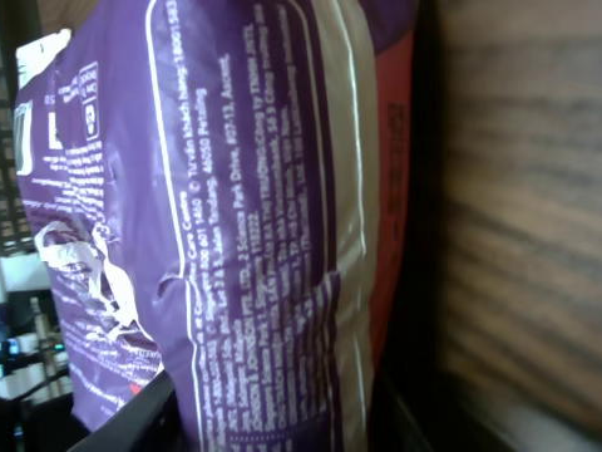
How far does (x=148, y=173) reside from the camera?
0.195 feet

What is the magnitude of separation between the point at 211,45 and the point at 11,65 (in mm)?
547

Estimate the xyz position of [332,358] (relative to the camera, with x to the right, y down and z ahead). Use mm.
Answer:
(5, 21, 64)

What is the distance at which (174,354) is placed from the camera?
6.3 centimetres

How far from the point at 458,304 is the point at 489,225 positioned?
1.7 centimetres

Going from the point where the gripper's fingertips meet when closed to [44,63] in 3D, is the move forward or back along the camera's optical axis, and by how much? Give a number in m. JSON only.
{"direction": "forward", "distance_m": 0.222}

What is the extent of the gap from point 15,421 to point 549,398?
0.671 metres

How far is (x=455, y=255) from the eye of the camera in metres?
0.077

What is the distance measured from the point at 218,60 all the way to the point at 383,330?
0.053m

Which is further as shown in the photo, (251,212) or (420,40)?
(420,40)

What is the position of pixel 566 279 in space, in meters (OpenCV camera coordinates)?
(0.040, 0.008, 0.063)

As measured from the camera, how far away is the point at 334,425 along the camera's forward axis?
6.6 centimetres

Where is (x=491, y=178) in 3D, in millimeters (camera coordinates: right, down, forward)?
(32, -8, 69)

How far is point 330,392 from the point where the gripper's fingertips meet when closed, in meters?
0.033

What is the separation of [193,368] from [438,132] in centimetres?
5.9

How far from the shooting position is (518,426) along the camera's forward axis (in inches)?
2.86

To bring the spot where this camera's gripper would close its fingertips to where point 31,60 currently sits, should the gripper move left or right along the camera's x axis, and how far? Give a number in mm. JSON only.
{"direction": "left", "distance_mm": 220}

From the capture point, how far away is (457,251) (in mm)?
77

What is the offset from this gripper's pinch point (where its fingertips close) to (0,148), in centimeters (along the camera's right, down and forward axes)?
(-36.4, -12.9, 38.3)

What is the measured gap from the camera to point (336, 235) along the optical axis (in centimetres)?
6.1

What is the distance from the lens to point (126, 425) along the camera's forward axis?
5.9 cm

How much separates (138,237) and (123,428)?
2.9cm

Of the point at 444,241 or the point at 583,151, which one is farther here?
the point at 444,241

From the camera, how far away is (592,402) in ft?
0.205
